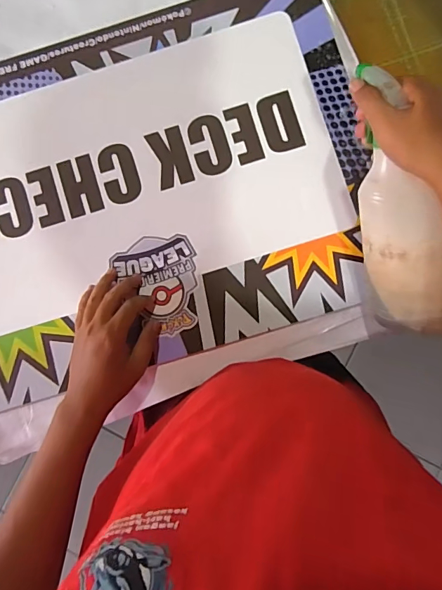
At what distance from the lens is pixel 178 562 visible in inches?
9.77

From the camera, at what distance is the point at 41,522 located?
424mm

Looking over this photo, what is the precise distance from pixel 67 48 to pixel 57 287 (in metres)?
0.30

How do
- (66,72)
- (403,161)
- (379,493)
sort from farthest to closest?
(66,72), (403,161), (379,493)

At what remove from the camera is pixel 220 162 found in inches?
19.45

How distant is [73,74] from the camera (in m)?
0.49

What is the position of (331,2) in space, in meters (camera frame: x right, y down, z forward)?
(0.136, -0.363, 0.481)

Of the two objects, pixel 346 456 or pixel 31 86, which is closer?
pixel 346 456

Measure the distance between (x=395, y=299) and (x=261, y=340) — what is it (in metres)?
0.16

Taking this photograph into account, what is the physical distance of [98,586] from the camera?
249 millimetres

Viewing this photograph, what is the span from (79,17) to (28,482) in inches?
21.59

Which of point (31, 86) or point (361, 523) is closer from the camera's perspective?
point (361, 523)

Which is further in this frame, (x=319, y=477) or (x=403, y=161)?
(x=403, y=161)

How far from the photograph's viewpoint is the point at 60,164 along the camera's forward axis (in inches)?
19.56

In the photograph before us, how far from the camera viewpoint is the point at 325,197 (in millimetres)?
491

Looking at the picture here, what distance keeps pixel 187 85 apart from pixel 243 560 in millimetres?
474

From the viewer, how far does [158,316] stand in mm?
509

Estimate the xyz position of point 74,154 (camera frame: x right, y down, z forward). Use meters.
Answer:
(-0.182, -0.177, 0.496)

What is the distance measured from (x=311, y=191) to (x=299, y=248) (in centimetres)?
6.9

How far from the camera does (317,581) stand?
22.6 centimetres

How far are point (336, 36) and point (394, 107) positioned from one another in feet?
0.72

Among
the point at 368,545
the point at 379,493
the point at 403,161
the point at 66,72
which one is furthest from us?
the point at 66,72

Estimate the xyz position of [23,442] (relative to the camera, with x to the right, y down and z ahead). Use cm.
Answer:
(-23.6, 17.0, 51.9)
